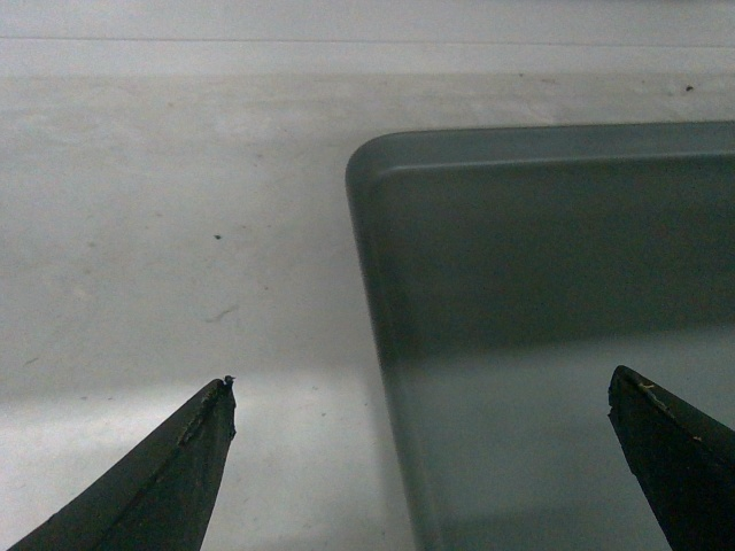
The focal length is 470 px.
Pick the nearer of pixel <204, 458> and pixel <288, 397>.
A) pixel <204, 458>
B) pixel <288, 397>
A

Pick the nearer of pixel <187, 405> and pixel <423, 200>.
A) pixel <187, 405>
B) pixel <423, 200>
A

Pick the nearer of pixel <690, 432> and pixel <387, 363>.
A) pixel <387, 363>
B) pixel <690, 432>
B

Under 4 centimetres from the camera, pixel <658, 439>?
A) No
B) Yes
A

How distant is pixel <690, 432> from pixel <387, 363>?
A) 15 centimetres
B) 7 centimetres
C) 22 centimetres
D) 10 centimetres
D

Please estimate how far pixel <204, 458> lies from pixel <423, 200>.
A) 17 centimetres
B) 12 centimetres
A

